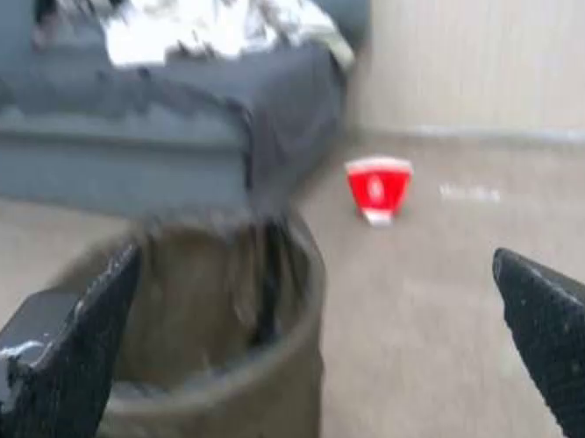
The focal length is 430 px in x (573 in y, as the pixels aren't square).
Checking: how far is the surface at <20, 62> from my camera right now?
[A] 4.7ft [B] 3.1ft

A

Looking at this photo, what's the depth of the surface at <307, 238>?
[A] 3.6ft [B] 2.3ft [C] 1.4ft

C

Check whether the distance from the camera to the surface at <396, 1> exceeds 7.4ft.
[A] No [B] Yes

A

